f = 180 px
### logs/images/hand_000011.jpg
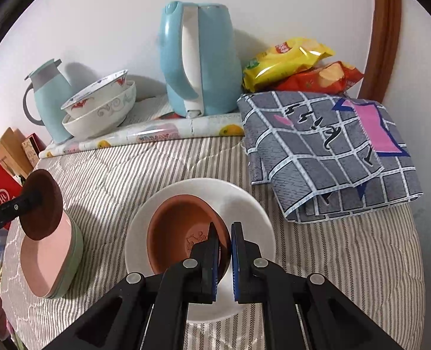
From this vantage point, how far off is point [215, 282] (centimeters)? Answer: 6.8 cm.
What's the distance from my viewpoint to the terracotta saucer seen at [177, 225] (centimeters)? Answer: 13.1 cm.
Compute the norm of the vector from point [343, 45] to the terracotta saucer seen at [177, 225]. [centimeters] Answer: 50.9 cm.
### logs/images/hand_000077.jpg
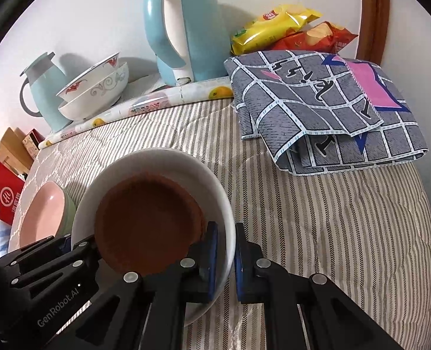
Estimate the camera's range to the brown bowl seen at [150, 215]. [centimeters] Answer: 12.1 cm.
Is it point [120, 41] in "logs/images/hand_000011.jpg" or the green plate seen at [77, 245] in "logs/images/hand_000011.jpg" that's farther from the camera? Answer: Point [120, 41] in "logs/images/hand_000011.jpg".
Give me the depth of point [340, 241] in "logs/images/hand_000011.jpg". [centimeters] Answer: 16.2 cm.
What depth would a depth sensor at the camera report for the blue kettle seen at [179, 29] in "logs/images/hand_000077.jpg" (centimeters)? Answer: 20.5 cm.
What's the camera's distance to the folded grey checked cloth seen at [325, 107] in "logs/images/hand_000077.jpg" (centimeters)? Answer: 17.1 cm.
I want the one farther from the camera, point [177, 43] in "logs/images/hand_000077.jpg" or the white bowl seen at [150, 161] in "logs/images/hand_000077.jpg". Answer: Point [177, 43] in "logs/images/hand_000077.jpg".
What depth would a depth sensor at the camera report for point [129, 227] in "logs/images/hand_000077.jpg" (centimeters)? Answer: 11.3 cm.
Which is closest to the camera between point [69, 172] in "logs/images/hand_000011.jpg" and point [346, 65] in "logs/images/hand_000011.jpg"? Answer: Point [346, 65] in "logs/images/hand_000011.jpg".
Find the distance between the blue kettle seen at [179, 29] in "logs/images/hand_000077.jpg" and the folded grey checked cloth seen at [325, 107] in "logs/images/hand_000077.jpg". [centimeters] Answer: 23.0 cm.
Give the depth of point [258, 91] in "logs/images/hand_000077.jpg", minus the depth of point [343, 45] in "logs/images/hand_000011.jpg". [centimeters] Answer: -10.8 cm.
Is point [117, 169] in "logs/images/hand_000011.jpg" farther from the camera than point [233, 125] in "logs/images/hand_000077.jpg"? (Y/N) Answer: Y.
